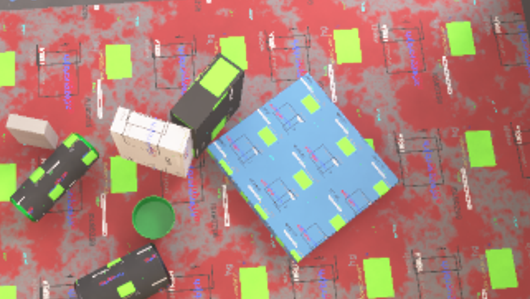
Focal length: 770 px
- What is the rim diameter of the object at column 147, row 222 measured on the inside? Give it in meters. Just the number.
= 0.06
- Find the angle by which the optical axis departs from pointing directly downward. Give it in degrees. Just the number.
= 15
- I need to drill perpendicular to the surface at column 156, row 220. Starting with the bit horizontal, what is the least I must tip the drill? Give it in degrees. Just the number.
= 90
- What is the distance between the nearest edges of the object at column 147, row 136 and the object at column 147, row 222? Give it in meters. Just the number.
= 0.04
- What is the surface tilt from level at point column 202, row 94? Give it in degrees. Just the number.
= 0
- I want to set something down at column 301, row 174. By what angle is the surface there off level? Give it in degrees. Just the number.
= 0
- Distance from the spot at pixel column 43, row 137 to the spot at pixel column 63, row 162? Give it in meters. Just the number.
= 0.04
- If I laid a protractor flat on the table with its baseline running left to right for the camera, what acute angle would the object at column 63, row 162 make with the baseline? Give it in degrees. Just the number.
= 50
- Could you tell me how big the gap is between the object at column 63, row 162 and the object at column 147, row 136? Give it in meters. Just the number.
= 0.03
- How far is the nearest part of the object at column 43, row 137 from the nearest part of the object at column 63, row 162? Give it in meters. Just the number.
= 0.01
